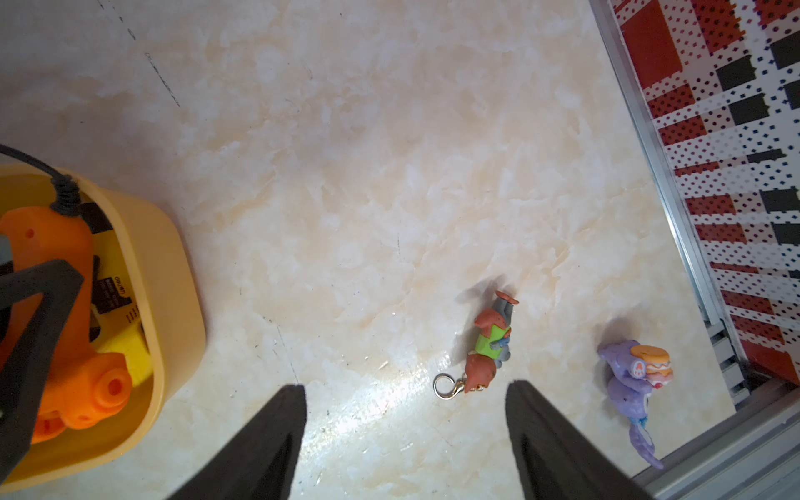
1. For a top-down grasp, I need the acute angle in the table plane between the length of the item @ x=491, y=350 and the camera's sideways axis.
64 degrees
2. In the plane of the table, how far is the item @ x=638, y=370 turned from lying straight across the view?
82 degrees
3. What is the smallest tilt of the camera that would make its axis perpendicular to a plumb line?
83 degrees
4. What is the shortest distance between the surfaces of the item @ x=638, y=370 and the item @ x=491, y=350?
9.2 centimetres
